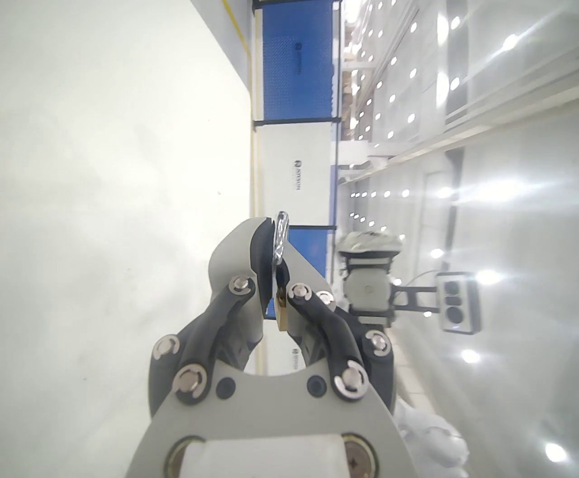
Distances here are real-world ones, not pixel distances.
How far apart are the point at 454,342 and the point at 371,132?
640.9cm

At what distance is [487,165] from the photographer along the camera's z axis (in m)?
3.795

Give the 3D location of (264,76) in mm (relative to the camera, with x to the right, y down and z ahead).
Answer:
(-236, -2303, 2980)

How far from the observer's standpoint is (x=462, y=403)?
3.986 meters

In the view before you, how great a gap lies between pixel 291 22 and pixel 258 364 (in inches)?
214.28

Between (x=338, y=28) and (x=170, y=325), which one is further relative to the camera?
(x=338, y=28)

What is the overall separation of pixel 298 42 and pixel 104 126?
370.8 cm

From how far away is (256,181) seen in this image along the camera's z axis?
3285 mm

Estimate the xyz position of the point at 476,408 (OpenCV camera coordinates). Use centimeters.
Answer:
(368.0, 316.6, 366.5)

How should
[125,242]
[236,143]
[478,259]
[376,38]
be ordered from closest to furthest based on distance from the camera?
[125,242]
[236,143]
[478,259]
[376,38]

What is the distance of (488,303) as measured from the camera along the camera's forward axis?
3.711 meters

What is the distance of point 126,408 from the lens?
22.8 cm

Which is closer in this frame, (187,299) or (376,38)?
(187,299)

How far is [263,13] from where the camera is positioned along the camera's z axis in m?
2.813

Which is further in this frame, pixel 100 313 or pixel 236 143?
pixel 236 143

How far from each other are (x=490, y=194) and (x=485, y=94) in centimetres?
177.2

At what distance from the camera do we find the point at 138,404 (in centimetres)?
24.7

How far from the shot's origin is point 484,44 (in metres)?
3.393

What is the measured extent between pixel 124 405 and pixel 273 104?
3.497m

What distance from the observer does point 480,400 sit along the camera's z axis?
361.3cm

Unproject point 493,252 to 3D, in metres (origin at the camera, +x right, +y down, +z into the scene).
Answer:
(3.839, 0.233, 3.693)

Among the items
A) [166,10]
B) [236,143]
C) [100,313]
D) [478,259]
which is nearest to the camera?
[100,313]

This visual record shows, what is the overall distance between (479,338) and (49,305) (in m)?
5.635
